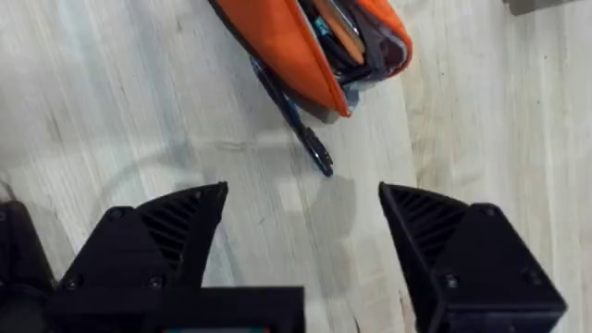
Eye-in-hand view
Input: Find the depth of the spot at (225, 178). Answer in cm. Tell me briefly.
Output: The distance from the camera to the spot at (225, 178) is 34.1 centimetres.
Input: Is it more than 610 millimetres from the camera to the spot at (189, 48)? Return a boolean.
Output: false
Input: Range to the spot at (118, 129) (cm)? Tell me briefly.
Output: The spot at (118, 129) appears at a camera distance of 31.2 centimetres.
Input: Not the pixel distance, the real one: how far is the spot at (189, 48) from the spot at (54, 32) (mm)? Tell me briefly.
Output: Taking depth into account, the spot at (189, 48) and the spot at (54, 32) are 111 millimetres apart.
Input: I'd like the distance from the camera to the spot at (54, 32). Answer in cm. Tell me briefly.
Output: The distance between the lens and the spot at (54, 32) is 28.9 centimetres.
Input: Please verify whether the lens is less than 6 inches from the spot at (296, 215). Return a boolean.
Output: false
